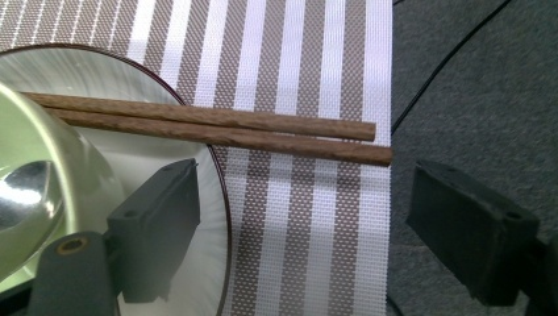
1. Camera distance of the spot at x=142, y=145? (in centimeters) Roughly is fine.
14
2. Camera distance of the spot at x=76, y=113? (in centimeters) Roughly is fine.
13
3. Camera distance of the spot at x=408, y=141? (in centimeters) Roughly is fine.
78
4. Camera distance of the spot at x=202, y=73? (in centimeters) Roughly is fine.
16
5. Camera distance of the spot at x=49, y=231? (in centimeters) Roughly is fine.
12
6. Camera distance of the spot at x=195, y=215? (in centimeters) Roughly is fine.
10
